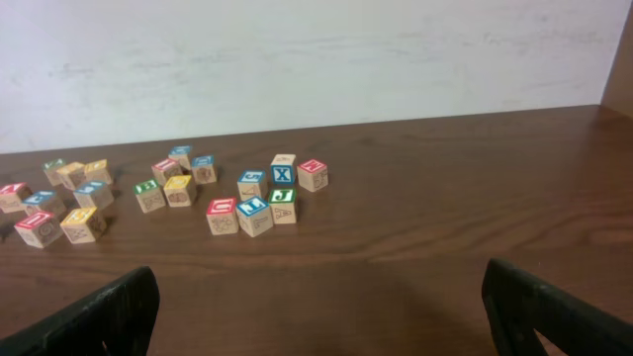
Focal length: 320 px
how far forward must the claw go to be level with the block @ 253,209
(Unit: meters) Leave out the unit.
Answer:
0.239
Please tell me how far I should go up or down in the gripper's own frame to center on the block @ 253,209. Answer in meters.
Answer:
0.111 down
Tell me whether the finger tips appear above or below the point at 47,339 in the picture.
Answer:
above
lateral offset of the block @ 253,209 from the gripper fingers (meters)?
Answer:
0.068 to the left
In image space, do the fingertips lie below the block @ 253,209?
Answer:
yes
